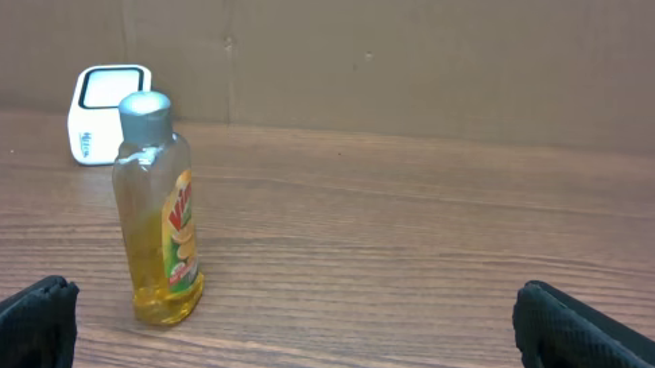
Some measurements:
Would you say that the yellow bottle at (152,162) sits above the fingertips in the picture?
yes
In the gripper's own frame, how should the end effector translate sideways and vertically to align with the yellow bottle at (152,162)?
left 0.096 metres, down 0.053 metres
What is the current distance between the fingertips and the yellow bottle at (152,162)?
0.201 metres
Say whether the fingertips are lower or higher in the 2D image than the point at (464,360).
higher
